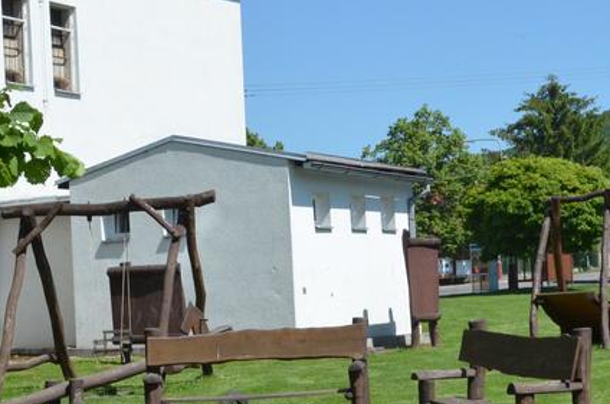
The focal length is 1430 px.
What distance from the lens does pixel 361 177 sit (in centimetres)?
2853

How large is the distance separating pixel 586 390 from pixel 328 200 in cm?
1759

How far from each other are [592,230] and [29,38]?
36.6 metres

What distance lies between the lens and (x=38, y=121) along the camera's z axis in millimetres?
6484

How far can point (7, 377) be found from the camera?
77.5 feet

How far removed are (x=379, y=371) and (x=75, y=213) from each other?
15.8 ft

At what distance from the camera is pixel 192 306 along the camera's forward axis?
19407mm

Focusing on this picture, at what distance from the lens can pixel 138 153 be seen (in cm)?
2800

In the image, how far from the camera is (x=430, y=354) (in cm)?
2409

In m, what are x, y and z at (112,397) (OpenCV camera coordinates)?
(-2.46, 2.52, 18.61)

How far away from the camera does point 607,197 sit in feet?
80.0

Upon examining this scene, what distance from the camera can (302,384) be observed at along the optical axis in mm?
18297

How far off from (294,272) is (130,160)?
4257 millimetres

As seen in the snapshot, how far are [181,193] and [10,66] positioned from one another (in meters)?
6.18

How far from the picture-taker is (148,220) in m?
27.5

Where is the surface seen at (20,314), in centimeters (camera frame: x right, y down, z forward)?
(-598, 238, 3080)

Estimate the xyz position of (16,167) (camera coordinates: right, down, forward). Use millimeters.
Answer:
(-1292, -154, 6577)
